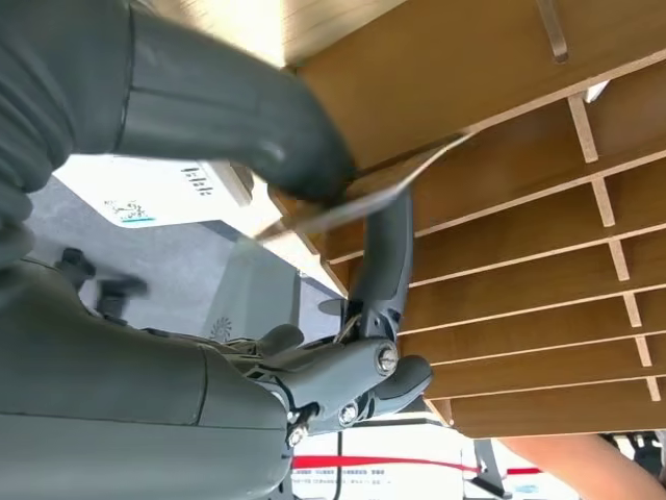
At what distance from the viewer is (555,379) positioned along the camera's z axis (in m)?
0.198

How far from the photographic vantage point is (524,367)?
0.208m

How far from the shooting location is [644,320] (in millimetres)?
170

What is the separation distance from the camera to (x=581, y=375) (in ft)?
0.633

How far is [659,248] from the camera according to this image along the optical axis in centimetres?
15.4

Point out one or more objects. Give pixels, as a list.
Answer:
- thin room key card (365, 192)
- box (542, 63)
